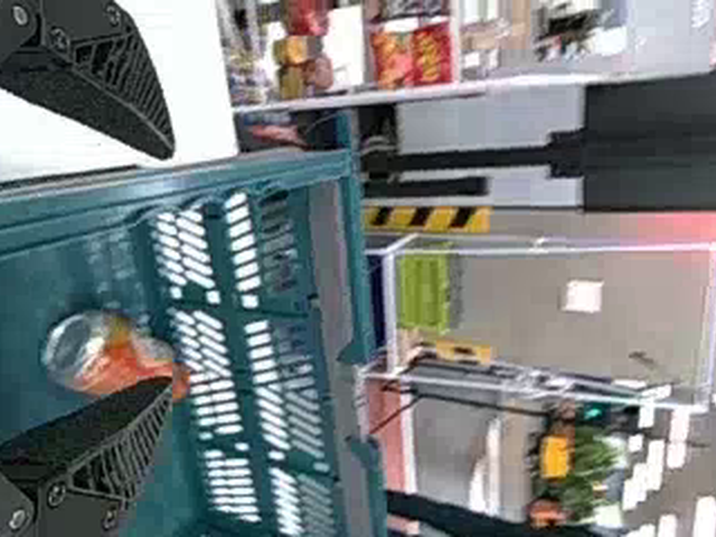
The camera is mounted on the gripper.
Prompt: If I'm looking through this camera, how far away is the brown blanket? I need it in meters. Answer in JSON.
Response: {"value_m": null}

